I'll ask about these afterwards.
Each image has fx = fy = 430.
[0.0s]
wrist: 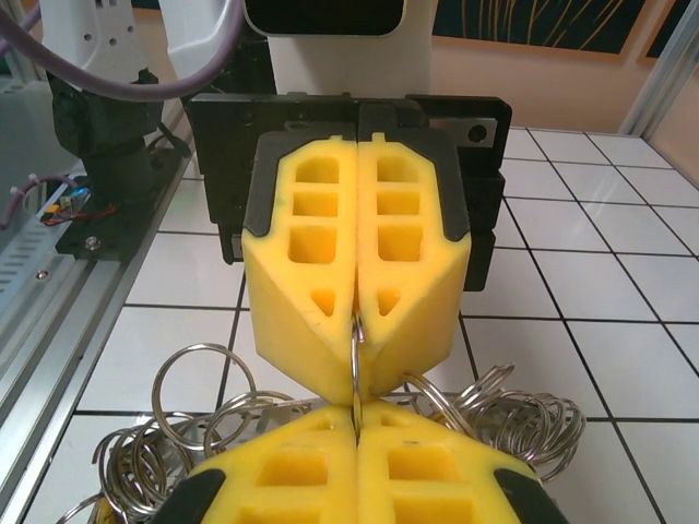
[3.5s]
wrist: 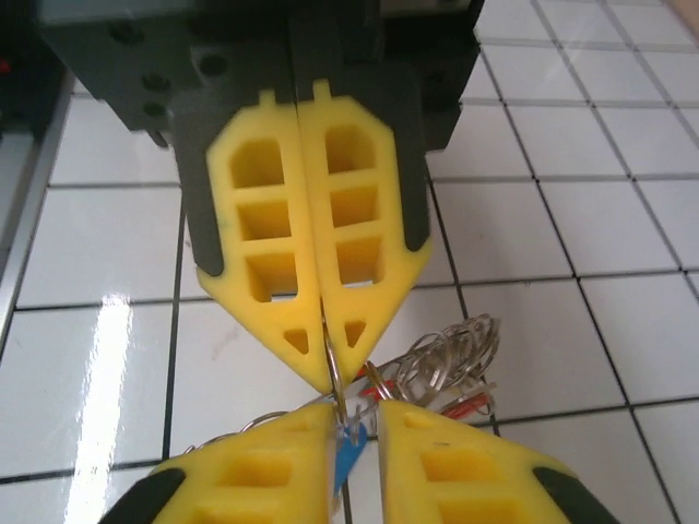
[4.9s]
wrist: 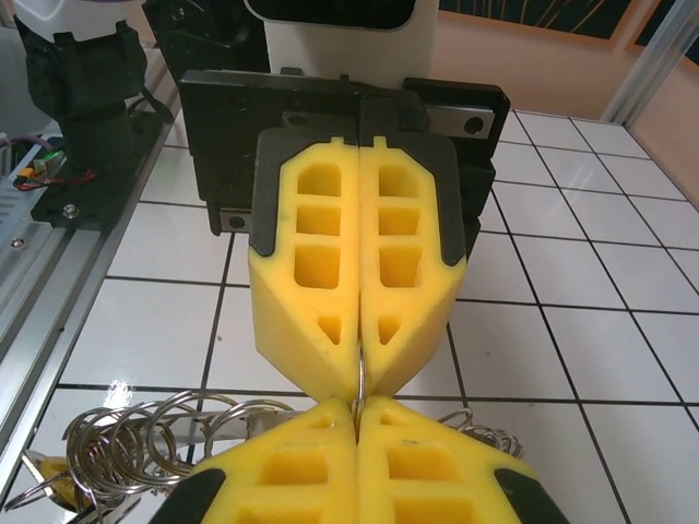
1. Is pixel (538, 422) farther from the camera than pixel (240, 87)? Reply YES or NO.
YES
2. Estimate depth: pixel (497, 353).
about 37.5 centimeters
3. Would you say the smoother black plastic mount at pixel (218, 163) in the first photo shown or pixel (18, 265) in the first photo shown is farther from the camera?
pixel (18, 265) in the first photo shown
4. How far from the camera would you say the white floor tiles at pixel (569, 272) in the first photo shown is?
about 45.3 centimeters
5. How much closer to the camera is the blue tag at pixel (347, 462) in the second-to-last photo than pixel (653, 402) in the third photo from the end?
9.4 centimeters
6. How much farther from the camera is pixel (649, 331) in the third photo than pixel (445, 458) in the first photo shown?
35.0 centimeters
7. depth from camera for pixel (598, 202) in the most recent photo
about 55.9 centimeters
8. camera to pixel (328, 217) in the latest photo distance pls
about 10.4 centimeters
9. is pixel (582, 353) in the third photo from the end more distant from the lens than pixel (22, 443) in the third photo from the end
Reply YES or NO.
YES
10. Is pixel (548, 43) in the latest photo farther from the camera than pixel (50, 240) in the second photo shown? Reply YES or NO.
YES
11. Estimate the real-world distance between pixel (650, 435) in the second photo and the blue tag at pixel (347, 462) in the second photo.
about 20.4 centimeters
